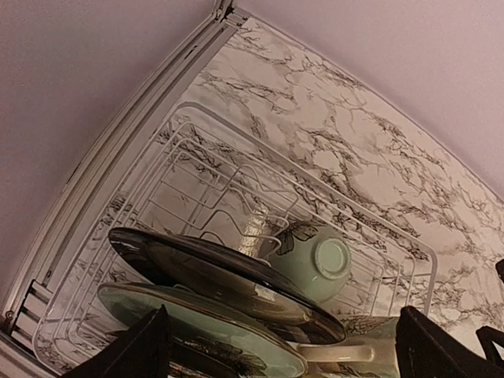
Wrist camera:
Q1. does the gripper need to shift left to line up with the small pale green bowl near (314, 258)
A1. no

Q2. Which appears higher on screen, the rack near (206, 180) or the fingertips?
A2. the rack near (206, 180)

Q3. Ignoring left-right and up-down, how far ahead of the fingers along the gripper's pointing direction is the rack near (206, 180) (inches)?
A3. 11.8 in

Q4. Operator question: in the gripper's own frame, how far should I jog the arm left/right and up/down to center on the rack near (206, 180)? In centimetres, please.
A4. left 10.5 cm; down 8.7 cm

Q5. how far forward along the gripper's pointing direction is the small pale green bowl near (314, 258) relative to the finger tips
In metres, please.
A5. 0.202 m

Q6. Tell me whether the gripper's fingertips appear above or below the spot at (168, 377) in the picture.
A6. above

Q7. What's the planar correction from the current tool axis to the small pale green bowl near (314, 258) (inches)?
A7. right 1.5 in; down 5.6 in

